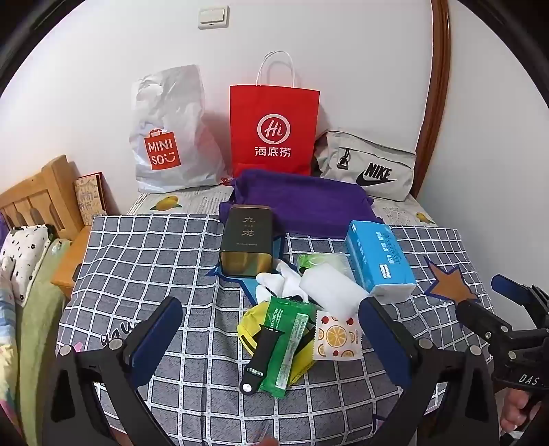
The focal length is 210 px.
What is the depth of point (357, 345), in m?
0.222
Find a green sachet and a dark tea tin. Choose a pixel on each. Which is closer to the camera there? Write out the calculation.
Green sachet: at (284, 343), depth ≈ 23.2 cm
Dark tea tin: at (247, 240), depth ≈ 31.9 cm
Comparison: 23.2 < 31.9
Closer to the camera: green sachet
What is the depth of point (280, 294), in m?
0.291
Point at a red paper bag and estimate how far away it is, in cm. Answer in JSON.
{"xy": [274, 130], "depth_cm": 50.1}
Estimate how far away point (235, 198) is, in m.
0.480
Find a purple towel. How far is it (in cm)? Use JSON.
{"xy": [302, 202], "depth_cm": 51.7}
